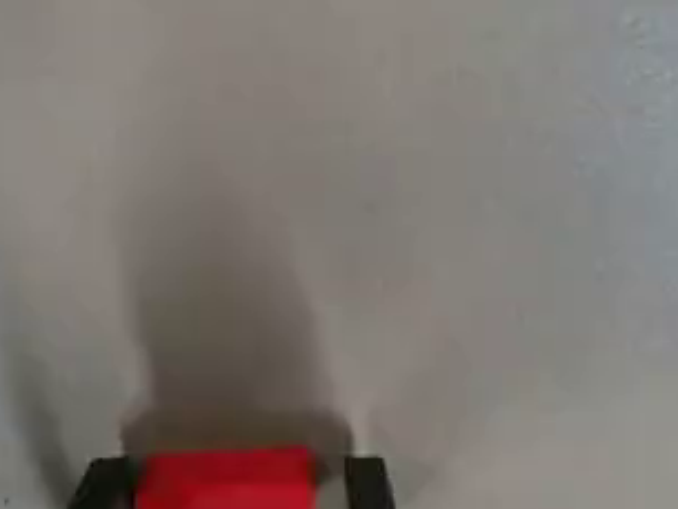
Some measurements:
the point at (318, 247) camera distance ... 15.3 cm
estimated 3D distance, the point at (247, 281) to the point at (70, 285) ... 3.1 cm
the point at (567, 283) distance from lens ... 15.8 cm
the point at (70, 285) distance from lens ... 15.1 cm
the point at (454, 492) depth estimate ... 16.8 cm
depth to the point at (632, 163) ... 15.3 cm
